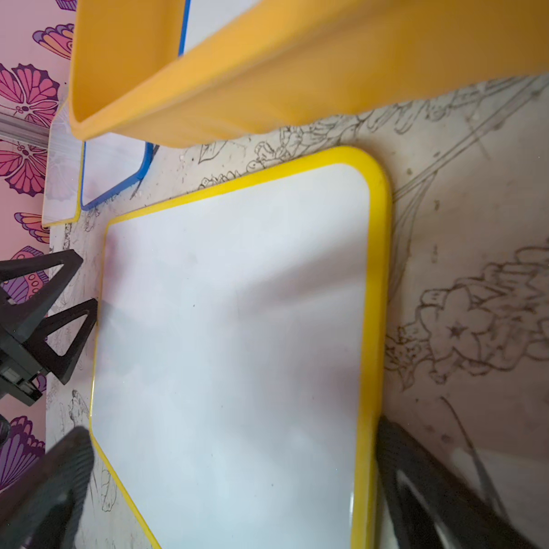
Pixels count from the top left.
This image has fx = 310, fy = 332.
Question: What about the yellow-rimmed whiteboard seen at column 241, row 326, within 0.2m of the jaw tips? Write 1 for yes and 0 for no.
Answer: 1

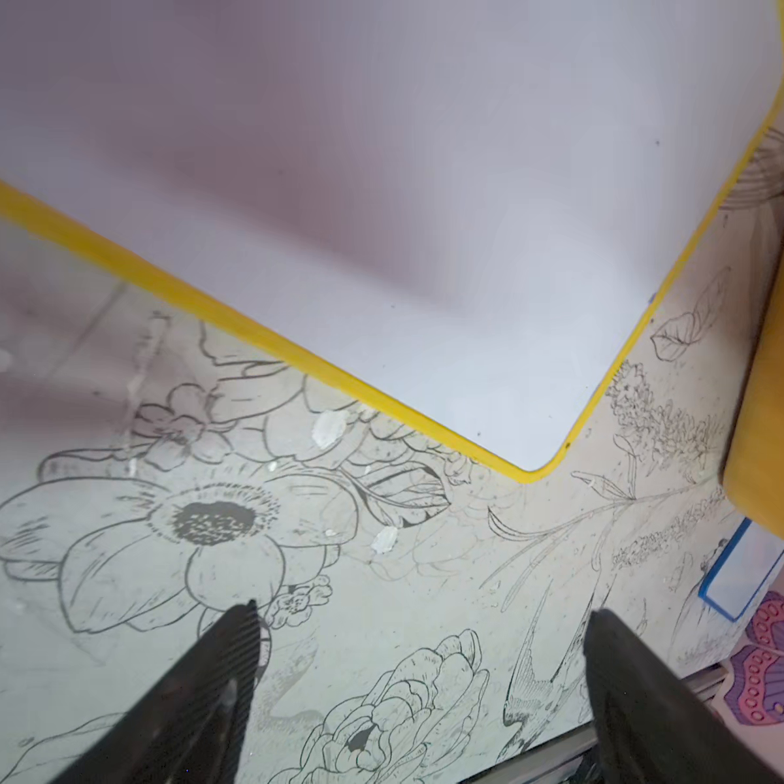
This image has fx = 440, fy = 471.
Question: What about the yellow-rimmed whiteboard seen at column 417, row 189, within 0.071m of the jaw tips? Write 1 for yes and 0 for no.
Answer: 0

